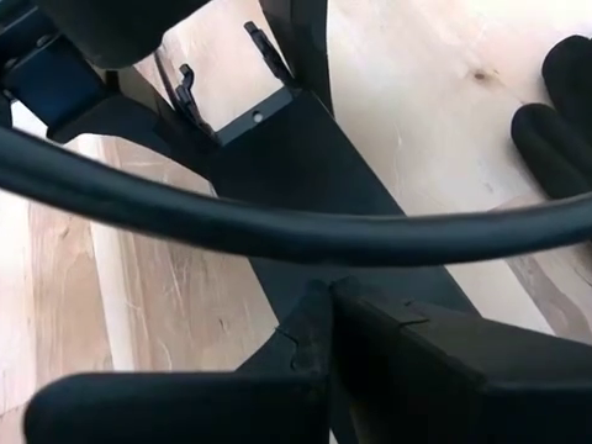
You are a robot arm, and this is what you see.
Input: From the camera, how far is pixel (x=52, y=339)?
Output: 8.1 inches
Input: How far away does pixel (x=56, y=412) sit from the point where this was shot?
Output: 1.4 inches
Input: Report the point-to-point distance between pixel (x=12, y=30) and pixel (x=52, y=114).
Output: 1.0 inches
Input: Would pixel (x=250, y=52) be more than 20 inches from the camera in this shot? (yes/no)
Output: no
